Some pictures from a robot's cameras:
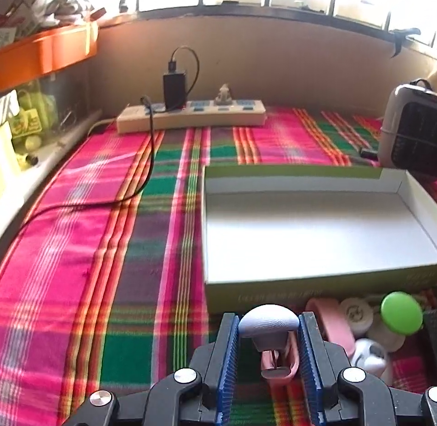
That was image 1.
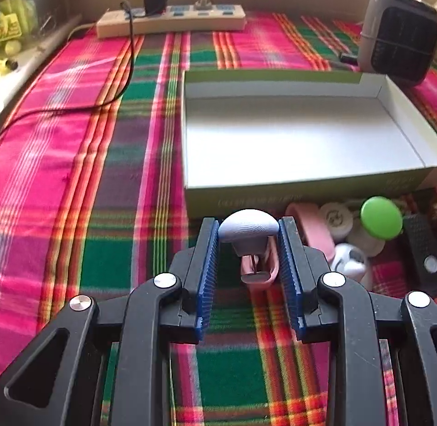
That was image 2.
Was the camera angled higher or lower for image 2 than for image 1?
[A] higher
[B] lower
B
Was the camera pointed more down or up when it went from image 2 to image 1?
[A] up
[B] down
A
